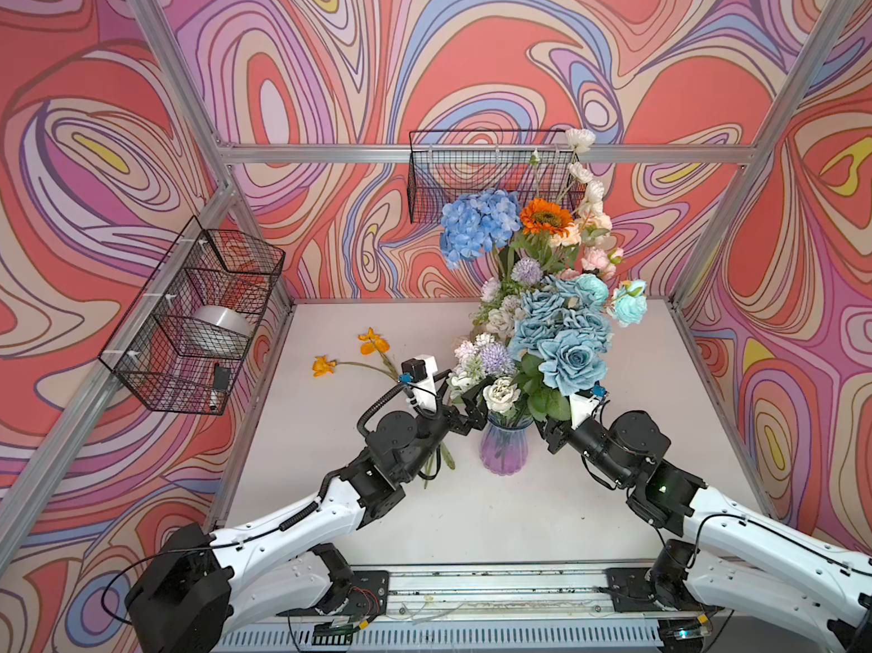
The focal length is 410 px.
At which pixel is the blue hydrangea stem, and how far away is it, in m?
(470, 227), 0.726 m
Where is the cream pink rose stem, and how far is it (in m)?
(596, 227), 0.850 m
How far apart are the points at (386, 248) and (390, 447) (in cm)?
72.9
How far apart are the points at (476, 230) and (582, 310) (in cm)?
23.5
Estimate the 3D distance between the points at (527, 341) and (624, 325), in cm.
22.3
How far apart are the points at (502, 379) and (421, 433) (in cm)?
15.6
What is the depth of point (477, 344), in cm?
73.4
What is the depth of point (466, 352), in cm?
70.6
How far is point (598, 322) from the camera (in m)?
0.623
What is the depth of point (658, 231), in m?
1.123
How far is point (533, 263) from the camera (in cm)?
82.4
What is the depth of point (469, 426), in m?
0.668
